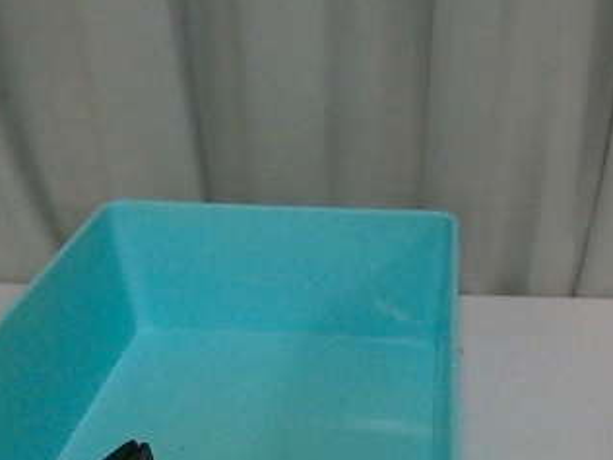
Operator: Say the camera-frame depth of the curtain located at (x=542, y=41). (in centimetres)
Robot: ~49.7 cm
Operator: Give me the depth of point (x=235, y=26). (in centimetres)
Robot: ~52.7 cm
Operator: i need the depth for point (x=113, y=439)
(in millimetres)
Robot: ~474 mm
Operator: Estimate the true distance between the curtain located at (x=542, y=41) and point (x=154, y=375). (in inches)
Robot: ~13.3 in
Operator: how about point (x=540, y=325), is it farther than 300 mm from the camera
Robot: yes
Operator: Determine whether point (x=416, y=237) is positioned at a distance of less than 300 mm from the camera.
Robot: no
